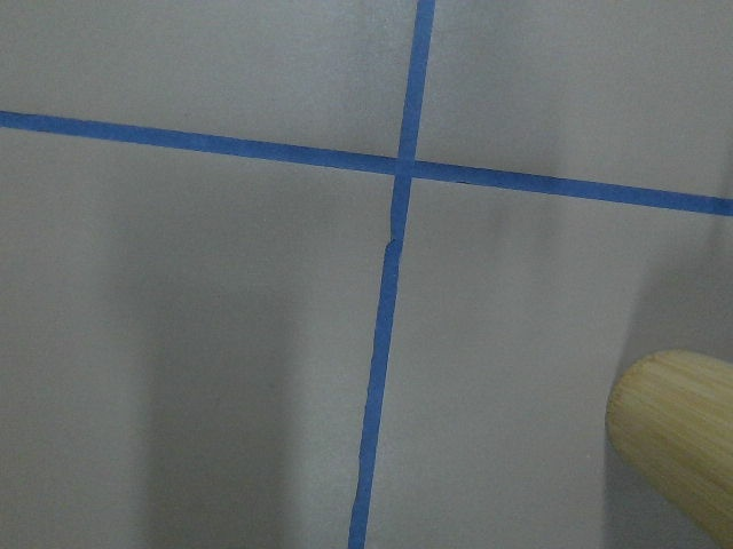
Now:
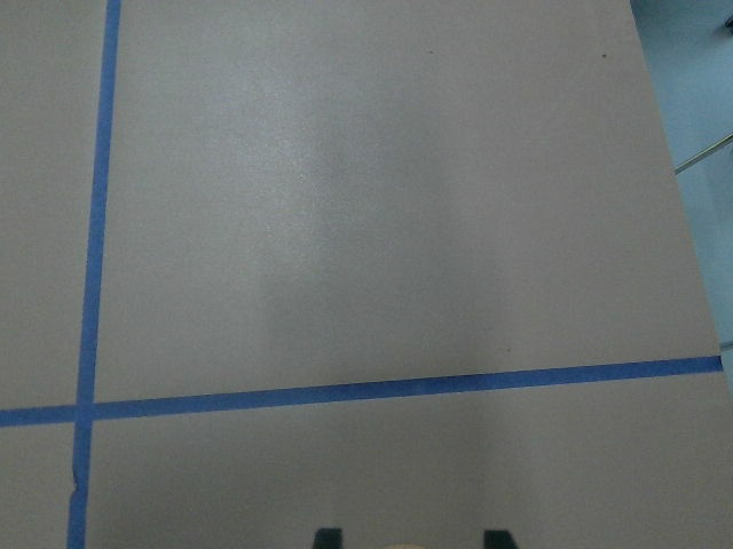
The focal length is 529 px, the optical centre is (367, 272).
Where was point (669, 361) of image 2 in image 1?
out of view
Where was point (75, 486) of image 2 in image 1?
[390, 235]
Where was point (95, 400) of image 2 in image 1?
[415, 158]
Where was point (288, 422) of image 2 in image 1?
[599, 216]
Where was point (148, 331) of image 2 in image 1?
[474, 95]
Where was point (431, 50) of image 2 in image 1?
out of view
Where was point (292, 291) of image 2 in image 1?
[628, 80]
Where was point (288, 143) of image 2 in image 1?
out of view
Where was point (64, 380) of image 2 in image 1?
[387, 130]
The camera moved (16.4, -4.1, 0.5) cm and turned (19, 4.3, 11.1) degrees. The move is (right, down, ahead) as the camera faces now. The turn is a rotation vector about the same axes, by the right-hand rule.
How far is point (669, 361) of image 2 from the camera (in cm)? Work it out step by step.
In image 1: out of view, so can't triangulate
Depth by eye ≈ 34.4 cm
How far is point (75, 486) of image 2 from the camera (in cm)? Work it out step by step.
In image 1: (390, 235)
Lens distortion: small
With the camera's turn undone = (390, 235) rotated by (-19, -4.3, -11.1) degrees = (360, 413)
Shift in x = 360 - 75 = 285 px
Pixels from centre = 360 - 367 = -7 px
Depth = (focal length × move right - pixels from centre × move ahead) / shift = (529 × 16.4 - (-7) × 0.5) / 285 = (8675.6 - (-3.5)) / 285 = 8679.1 / 285 = 30.5 cm
